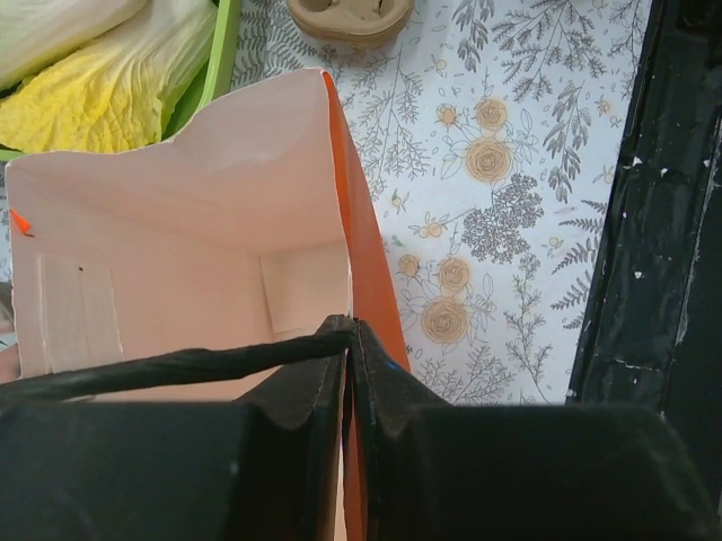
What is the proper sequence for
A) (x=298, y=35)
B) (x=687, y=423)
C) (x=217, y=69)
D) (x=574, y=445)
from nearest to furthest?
(x=574, y=445) → (x=217, y=69) → (x=687, y=423) → (x=298, y=35)

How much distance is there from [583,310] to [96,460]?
0.41m

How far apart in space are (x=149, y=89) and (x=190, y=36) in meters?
0.06

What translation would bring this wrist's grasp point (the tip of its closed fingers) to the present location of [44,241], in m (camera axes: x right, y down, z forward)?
(-0.130, -0.032, 0.037)

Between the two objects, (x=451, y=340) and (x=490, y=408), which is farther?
(x=451, y=340)

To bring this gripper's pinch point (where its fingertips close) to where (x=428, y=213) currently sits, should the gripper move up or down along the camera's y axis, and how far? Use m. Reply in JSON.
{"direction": "up", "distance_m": 0.072}

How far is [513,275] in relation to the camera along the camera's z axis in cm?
38.1

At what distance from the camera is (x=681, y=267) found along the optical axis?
0.37m

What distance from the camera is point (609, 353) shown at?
372mm

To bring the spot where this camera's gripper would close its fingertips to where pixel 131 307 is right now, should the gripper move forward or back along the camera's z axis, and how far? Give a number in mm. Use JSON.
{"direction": "forward", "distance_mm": 74}

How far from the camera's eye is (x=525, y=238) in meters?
0.38

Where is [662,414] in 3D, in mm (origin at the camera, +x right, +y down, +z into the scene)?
(258, 116, 362)

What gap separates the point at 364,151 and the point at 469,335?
0.613 feet

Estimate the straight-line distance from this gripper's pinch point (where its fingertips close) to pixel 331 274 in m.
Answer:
0.23

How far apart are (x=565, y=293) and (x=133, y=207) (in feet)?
1.10

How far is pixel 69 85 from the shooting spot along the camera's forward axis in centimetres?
31.0

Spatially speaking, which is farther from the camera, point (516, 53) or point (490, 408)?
point (516, 53)

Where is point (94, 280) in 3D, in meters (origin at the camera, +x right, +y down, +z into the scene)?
(-0.121, 0.003, 0.207)

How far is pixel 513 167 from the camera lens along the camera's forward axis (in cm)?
38.7

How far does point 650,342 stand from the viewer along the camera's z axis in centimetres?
36.9

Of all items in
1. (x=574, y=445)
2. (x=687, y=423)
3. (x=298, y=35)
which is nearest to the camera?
(x=574, y=445)

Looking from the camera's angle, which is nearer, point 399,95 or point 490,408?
point 490,408

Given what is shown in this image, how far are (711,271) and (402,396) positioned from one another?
0.41 meters

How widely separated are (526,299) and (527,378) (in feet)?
0.22

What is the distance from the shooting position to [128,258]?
223 mm

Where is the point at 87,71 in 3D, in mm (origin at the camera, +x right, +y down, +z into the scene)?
(-190, -146, 315)

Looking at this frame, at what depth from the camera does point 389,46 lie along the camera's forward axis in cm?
40.4
